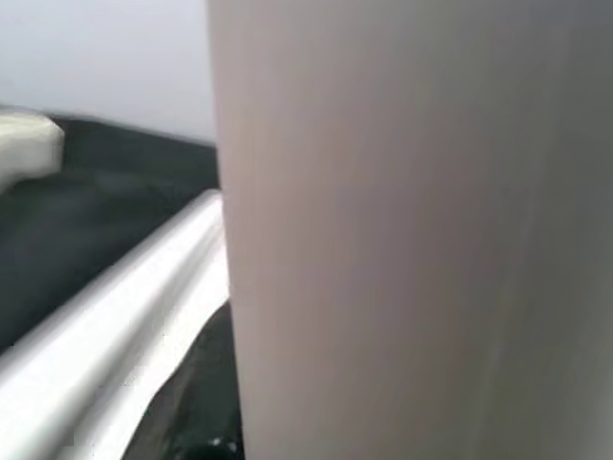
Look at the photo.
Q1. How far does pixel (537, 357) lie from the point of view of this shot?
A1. About 0.048 metres

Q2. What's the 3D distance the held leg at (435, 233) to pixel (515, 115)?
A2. About 0.012 metres

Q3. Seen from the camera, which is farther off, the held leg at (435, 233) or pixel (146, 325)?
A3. Pixel (146, 325)

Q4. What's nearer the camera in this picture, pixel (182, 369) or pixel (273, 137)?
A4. Pixel (273, 137)

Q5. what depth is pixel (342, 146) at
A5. About 0.044 metres

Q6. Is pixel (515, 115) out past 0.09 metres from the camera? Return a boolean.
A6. False

